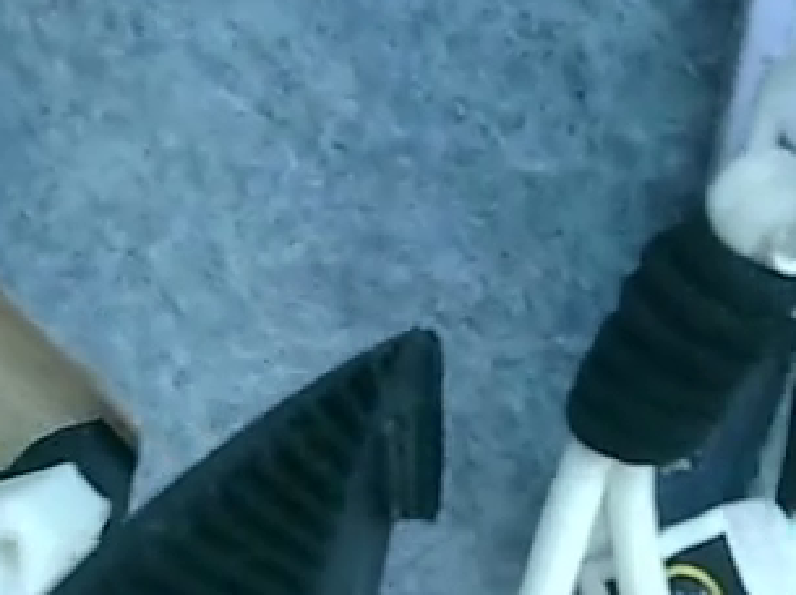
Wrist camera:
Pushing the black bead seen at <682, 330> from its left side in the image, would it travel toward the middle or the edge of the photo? the edge
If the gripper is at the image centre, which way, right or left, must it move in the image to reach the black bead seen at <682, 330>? right
